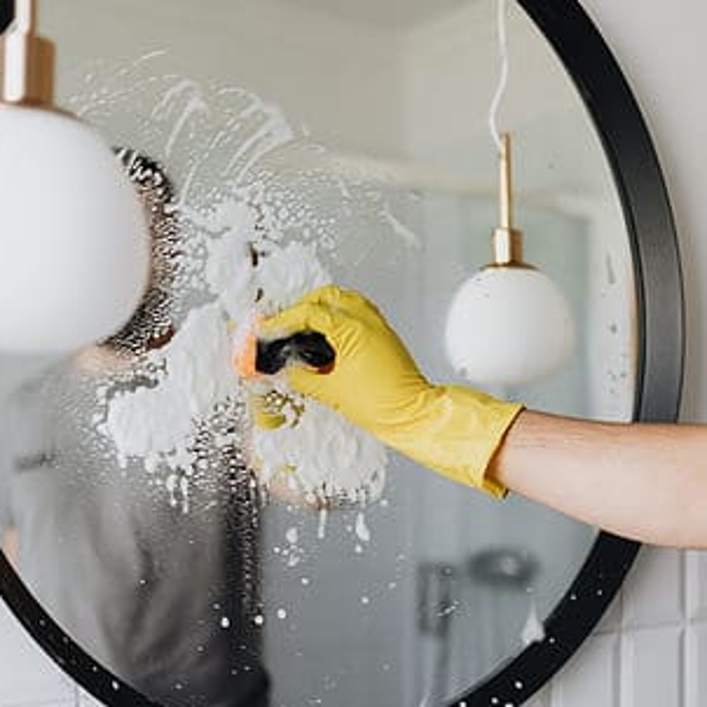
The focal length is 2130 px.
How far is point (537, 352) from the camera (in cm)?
161.8
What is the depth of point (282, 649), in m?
1.483
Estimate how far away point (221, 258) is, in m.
1.434
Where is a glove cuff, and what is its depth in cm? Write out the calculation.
Pixel: (462, 436)
Edge pixels: (408, 455), (523, 408)
Size in the image = sqrt((523 - 408)^2 + (455 - 408)^2) = 124 px
True size ≈ 8.0 cm
Distance from the camera = focal length * true size / size in the image = 2130 * 8.0 / 124 = 137.4 cm
